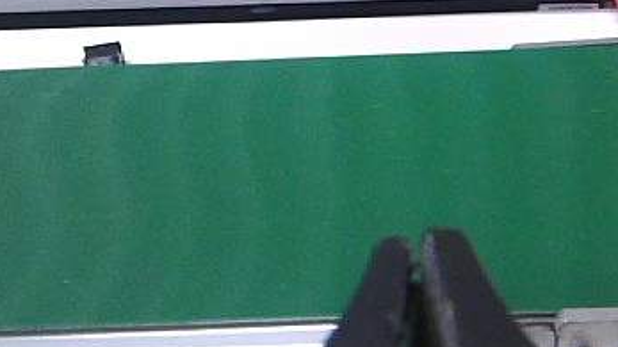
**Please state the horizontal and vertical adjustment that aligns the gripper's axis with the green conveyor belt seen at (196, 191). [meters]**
Left 0.078 meters / down 0.075 meters.

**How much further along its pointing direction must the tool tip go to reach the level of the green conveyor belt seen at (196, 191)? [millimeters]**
166 millimeters.

